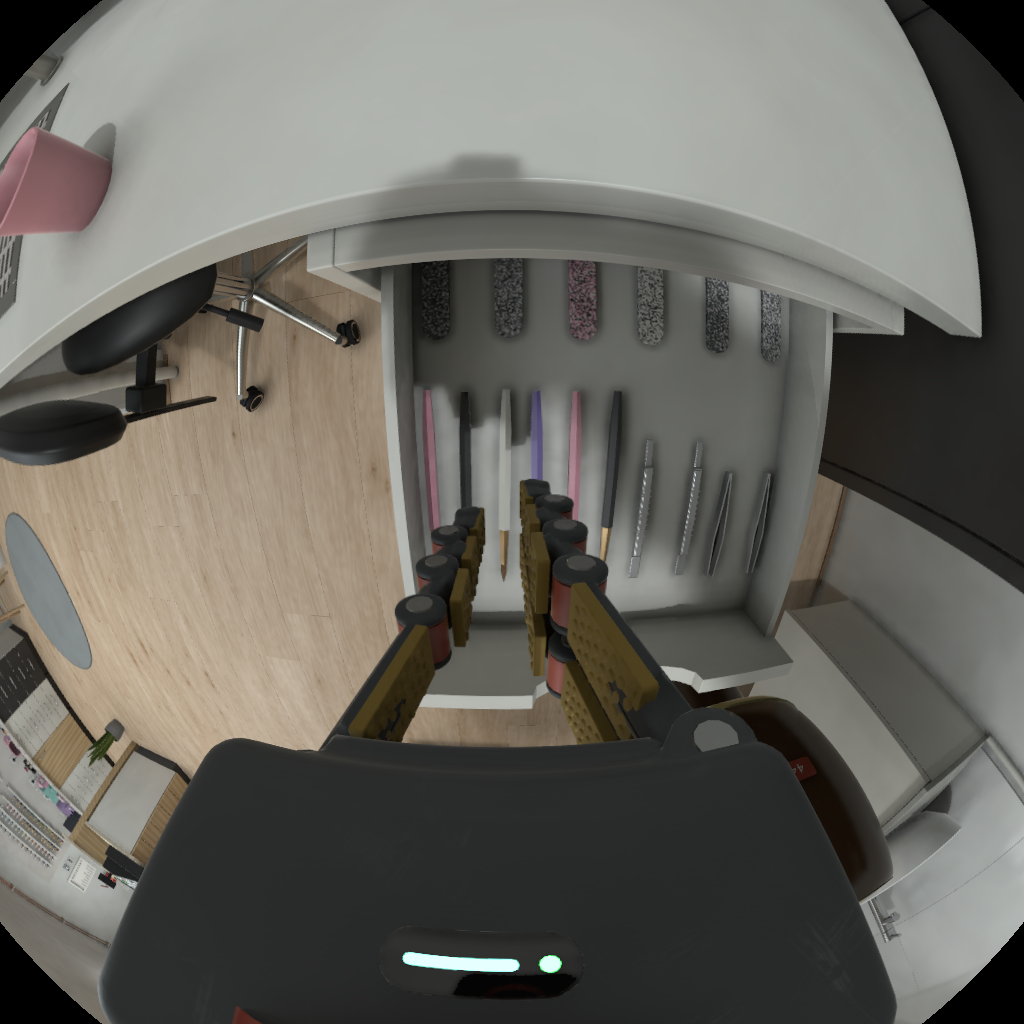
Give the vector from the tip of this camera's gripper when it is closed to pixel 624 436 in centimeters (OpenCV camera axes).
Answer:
(9.2, -7.2, 12.8)

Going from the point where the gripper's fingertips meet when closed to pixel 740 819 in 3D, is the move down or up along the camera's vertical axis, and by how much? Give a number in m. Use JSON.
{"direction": "down", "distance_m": 0.024}

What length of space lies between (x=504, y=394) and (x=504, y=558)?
0.132 meters

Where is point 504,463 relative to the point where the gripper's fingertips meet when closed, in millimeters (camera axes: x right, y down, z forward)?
(-1, -49, 126)

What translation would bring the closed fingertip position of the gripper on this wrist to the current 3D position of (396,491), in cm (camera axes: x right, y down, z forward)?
(-7.4, -2.7, 9.1)

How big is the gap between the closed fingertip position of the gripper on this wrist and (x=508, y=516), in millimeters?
144

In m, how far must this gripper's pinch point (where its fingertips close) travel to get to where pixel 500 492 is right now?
0.139

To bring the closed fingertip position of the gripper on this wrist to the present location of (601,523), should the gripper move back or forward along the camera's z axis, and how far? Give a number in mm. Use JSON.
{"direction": "forward", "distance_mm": 151}

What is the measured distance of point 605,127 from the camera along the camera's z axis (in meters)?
0.103

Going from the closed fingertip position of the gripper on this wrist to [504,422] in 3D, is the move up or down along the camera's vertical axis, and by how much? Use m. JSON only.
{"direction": "up", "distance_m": 0.078}

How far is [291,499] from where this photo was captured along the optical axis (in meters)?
1.020

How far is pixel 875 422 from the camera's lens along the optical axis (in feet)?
0.891

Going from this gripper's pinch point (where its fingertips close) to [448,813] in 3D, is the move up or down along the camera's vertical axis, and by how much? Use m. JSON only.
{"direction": "down", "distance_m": 0.023}

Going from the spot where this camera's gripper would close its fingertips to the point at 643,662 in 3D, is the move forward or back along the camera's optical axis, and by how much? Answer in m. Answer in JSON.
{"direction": "back", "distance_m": 0.101}

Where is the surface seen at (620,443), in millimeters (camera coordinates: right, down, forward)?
(83, -52, 292)

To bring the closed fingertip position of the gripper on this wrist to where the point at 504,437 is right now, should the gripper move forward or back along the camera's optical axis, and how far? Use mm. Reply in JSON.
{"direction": "forward", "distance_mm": 119}

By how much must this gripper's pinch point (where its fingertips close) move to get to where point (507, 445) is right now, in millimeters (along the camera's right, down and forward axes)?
(1, -62, 122)

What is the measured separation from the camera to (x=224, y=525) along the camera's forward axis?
104.7 cm
